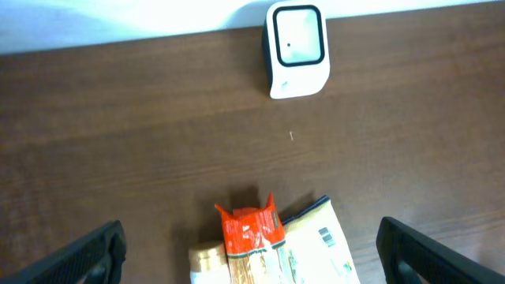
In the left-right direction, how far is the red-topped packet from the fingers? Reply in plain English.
The TCP must translate sideways to align with the red-topped packet, by 1 mm to the right.
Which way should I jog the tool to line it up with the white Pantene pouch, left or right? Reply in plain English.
In this image, the white Pantene pouch sits on the gripper's right.
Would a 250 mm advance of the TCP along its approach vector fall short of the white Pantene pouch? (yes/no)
No
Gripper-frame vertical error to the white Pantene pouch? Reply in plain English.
The gripper's vertical error to the white Pantene pouch, expressed in its own frame, is 211 mm down.
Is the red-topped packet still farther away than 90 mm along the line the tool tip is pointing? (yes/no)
Yes
